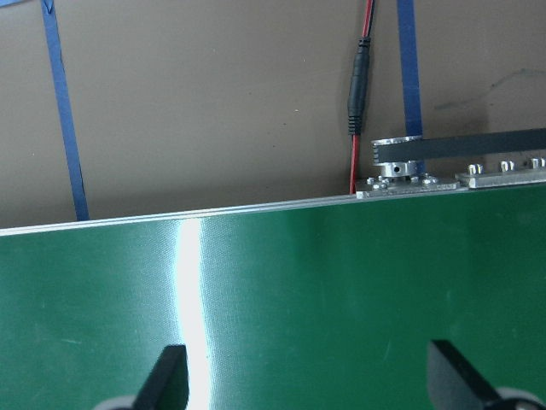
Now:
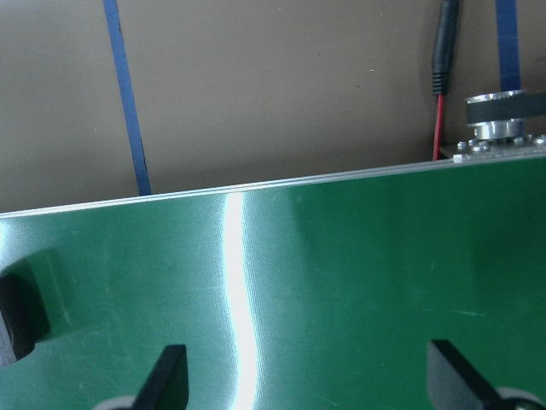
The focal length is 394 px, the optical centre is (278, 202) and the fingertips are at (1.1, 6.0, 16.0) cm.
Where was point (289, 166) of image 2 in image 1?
[224, 194]
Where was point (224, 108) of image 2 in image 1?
[162, 138]
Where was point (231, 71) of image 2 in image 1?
[168, 104]
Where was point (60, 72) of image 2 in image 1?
[0, 96]
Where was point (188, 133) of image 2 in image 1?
[127, 160]
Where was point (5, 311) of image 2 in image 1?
out of view
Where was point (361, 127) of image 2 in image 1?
[287, 161]
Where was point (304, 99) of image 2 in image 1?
[236, 133]
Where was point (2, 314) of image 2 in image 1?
out of view
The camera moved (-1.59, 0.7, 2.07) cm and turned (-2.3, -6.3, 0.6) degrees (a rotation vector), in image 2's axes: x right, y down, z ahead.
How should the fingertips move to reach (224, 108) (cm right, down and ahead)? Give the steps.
In image 1: (162, 138)
Lens distortion: small
With the camera's turn undone = (162, 138) rotated by (2.3, 6.3, -0.6) degrees = (206, 124)
Shift in x = 206 - 224 = -18 px
Pixels from centre = 206 - 278 = -72 px
Depth = (focal length * move right - pixels from centre * move ahead) / shift = (394 * (-1.59) - (-72) * 2.07) / (-18) = (-626.46 - (-149.04)) / (-18) = -477.42 / (-18) = 26.5 cm
Right of the camera = (x - centre x) * depth / focal length = (224 - 278) * 26.5 / 394 = -3.6 cm
Down from the camera = (y - centre y) * depth / focal length = (108 - 202) * 26.5 / 394 = -6.3 cm
Offset = (right, down, depth) - fingertips = (-3.6, -6.3, 26.5) - (1.1, 6.0, 16.0) = (-4.7, -12.3, 10.5) cm
Would closing now pinch that exact spot? no
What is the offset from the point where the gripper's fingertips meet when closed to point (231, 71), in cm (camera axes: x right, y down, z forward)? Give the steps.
In image 1: (168, 104)
Lens distortion: small
With the camera's turn undone = (168, 104) rotated by (2.3, 6.3, -0.6) degrees = (212, 91)
Shift in y = 91 - 71 = 20 px
Pixels from centre = 91 - 202 = -111 px
Depth = (focal length * move down - pixels from centre * move ahead) / shift = (394 * 0.7 - (-111) * 2.07) / 20 = (275.8 - (-229.77)) / 20 = 505.57 / 20 = 25.3 cm
Right of the camera = (x - centre x) * depth / focal length = (231 - 278) * 25.3 / 394 = -3.0 cm
Down from the camera = (y - centre y) * depth / focal length = (71 - 202) * 25.3 / 394 = -8.4 cm
Offset = (right, down, depth) - fingertips = (-3.0, -8.4, 25.3) - (1.1, 6.0, 16.0) = (-4.1, -14.4, 9.3) cm
Would closing now pinch that exact spot? no
